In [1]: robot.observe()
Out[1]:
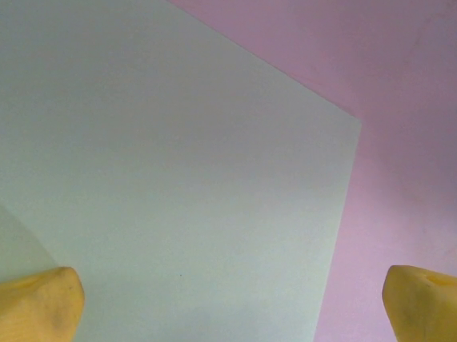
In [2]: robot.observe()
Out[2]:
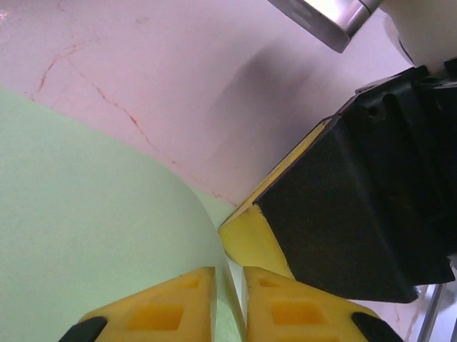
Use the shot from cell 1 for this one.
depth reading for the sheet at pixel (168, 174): 10.7 centimetres
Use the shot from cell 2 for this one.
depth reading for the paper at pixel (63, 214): 10.9 centimetres
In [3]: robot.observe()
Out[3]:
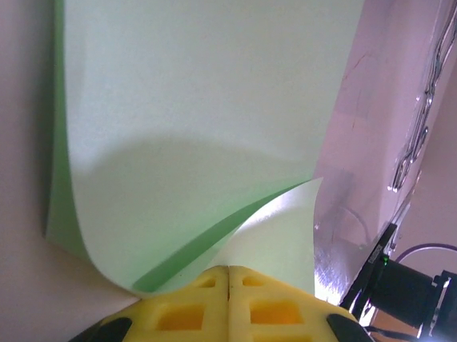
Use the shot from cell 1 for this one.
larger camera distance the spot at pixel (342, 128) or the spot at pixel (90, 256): the spot at pixel (342, 128)
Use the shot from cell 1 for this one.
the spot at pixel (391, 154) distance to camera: 18.2 centimetres
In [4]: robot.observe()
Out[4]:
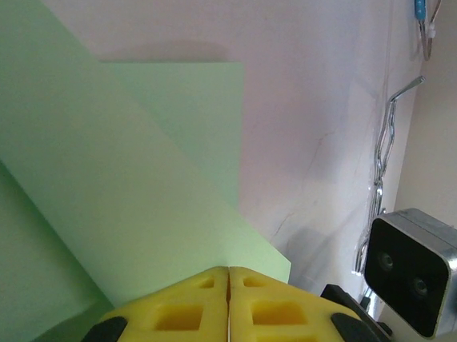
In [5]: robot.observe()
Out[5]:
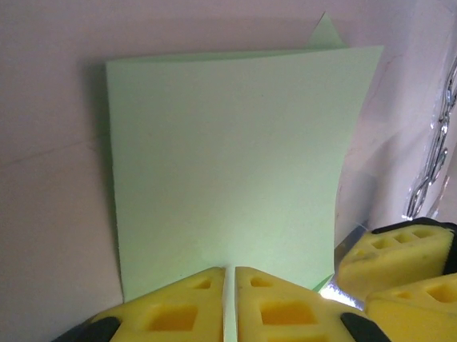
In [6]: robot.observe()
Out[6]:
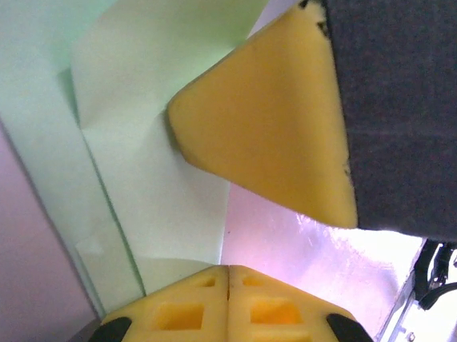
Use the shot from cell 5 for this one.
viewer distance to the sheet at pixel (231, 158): 8.2 centimetres
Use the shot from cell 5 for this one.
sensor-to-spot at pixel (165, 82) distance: 6.0 centimetres
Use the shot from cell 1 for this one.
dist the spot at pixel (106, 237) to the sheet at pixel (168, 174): 2.8 centimetres
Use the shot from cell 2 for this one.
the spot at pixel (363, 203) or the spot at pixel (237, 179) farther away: the spot at pixel (237, 179)
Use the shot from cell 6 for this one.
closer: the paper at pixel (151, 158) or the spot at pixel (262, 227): the paper at pixel (151, 158)
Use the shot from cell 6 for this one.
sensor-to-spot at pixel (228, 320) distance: 6.3 centimetres
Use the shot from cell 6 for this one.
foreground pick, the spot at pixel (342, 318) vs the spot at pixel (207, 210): the spot at pixel (342, 318)
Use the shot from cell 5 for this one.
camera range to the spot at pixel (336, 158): 13.3 centimetres
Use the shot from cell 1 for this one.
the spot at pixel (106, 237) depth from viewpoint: 9.7 centimetres
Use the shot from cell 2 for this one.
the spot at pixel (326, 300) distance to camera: 7.0 centimetres
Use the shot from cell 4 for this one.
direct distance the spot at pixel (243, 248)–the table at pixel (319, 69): 11.0 centimetres
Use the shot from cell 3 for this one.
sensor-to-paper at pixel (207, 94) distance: 6.6 centimetres
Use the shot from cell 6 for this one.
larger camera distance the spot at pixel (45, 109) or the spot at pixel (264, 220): the spot at pixel (264, 220)
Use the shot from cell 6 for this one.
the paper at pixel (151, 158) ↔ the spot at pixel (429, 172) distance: 5.2 centimetres
